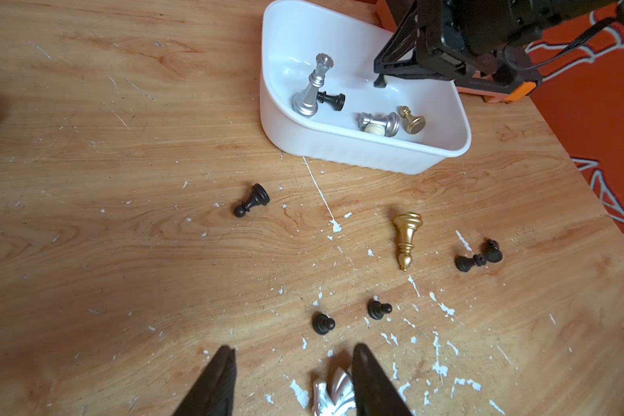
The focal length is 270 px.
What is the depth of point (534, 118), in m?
0.515
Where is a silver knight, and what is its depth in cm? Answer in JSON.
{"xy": [328, 409], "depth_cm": 19.9}
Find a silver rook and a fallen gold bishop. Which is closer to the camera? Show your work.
Silver rook: at (379, 121), depth ≈ 33.0 cm
Fallen gold bishop: at (406, 240), depth ≈ 28.2 cm
Depths: 28.2 < 33.0
Answer: fallen gold bishop
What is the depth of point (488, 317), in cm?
29.5
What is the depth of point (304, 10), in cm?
29.8
